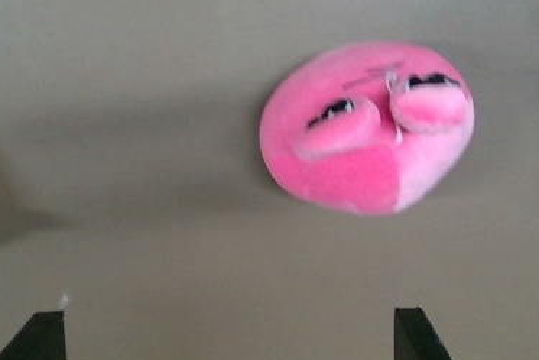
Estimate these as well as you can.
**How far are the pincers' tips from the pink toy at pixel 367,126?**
~0.236 m.

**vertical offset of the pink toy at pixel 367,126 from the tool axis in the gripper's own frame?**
0.028 m up.

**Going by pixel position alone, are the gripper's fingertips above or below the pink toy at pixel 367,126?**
Below.

